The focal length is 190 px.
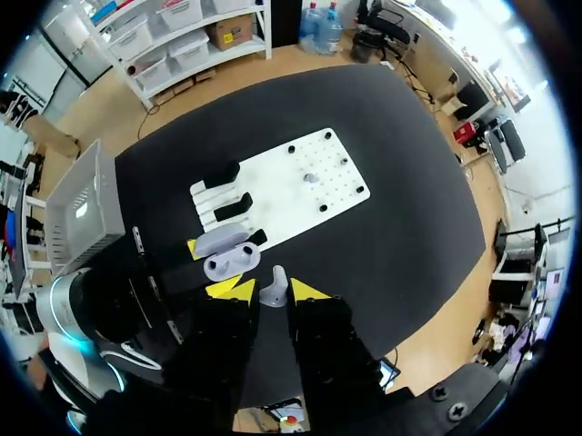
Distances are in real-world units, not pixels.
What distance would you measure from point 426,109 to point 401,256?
443 mm

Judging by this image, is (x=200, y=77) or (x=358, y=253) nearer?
(x=358, y=253)

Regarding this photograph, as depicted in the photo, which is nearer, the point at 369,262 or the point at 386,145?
the point at 369,262

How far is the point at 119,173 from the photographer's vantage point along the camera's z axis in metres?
0.34

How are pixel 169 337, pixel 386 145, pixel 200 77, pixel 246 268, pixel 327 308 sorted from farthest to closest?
pixel 200 77 > pixel 386 145 > pixel 169 337 > pixel 246 268 > pixel 327 308

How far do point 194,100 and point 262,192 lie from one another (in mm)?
1402

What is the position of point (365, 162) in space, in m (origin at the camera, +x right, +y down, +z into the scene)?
(0.167, -0.098, 0.342)

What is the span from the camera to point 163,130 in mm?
355

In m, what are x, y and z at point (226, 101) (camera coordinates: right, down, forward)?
(-0.118, -0.246, 0.365)

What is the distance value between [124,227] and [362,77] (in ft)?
2.25

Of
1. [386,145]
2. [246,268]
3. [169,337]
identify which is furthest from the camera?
[386,145]

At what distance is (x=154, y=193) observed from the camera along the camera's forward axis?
329mm

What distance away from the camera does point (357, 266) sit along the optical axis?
1.017ft

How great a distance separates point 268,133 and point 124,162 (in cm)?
35.7

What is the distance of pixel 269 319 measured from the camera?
0.29 m

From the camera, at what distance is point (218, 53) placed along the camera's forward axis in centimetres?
113.4

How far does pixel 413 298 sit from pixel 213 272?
1.266 feet

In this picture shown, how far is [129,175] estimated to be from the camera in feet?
1.10

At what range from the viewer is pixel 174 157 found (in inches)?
13.45

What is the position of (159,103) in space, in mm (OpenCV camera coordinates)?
(-1022, -928, 1204)

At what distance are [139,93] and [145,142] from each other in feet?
4.23

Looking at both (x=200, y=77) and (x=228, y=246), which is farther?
(x=200, y=77)

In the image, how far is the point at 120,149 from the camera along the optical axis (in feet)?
3.79
